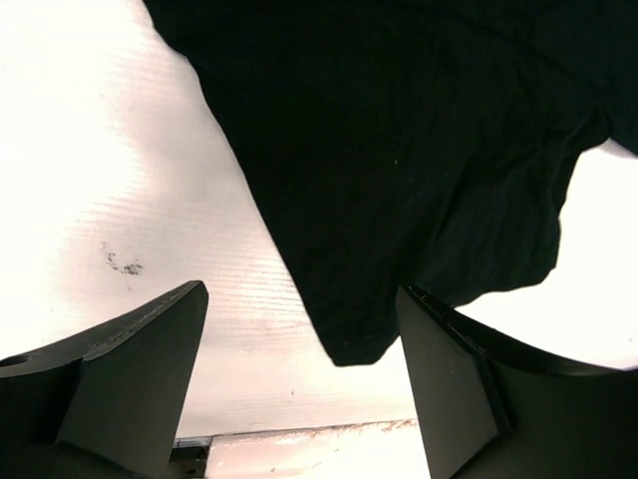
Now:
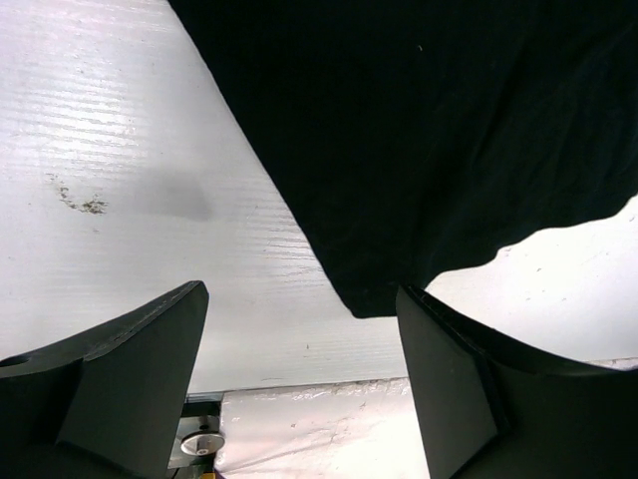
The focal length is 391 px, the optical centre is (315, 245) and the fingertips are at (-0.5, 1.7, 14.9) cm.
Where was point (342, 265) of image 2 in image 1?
[328, 320]
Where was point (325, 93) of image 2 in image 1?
[325, 190]
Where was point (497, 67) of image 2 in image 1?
[450, 175]
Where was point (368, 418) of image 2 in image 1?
[341, 461]
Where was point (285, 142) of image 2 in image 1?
[292, 223]
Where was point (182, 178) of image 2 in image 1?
[208, 248]
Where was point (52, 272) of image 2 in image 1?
[85, 322]
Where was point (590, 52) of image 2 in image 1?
[512, 170]
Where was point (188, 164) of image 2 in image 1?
[214, 238]
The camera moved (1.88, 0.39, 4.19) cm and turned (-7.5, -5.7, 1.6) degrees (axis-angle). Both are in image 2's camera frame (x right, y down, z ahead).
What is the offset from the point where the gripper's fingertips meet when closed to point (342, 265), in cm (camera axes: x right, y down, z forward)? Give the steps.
Same point in image 1: (328, 320)
Lens distortion: small
Corrected for the turn = (328, 320) rotated by (7.5, 5.7, -1.6) degrees = (368, 267)
Shift in x = 368 - 342 = 26 px
Pixels from centre = 368 - 315 = 53 px
Depth = (focal length * move right - pixels from centre * move ahead) / shift = (391 * 1.88 - 53 * 4.19) / 26 = (735.08 - 222.07) / 26 = 513.01 / 26 = 19.7 cm
Right of the camera = (x - centre x) * depth / focal length = (342 - 315) * 19.7 / 391 = 1.4 cm
Down from the camera = (y - centre y) * depth / focal length = (265 - 245) * 19.7 / 391 = 1.0 cm
From the fingertips = (right, down, depth) - fingertips = (1.4, 1.0, 19.7) - (-0.5, 1.7, 14.9) = (1.9, -0.7, 4.8) cm
Is that point where the fingertips would close? no
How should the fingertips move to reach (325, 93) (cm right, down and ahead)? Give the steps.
Same point in image 1: (325, 190)
Lens distortion: small
Corrected for the turn = (325, 190) rotated by (7.5, 5.7, -1.6) degrees = (363, 135)
Shift in y = 135 - 93 = 42 px
Pixels from centre = 135 - 245 = -110 px
Depth = (focal length * move down - pixels from centre * move ahead) / shift = (391 * 0.39 - (-110) * 4.19) / 42 = (152.49 - (-460.9)) / 42 = 613.39 / 42 = 14.6 cm
Right of the camera = (x - centre x) * depth / focal length = (325 - 315) * 14.6 / 391 = 0.4 cm
Down from the camera = (y - centre y) * depth / focal length = (93 - 245) * 14.6 / 391 = -5.7 cm
From the fingertips = (right, down, depth) - fingertips = (0.4, -5.7, 14.6) - (-0.5, 1.7, 14.9) = (0.9, -7.4, -0.3) cm
Is that point where the fingertips would close? no
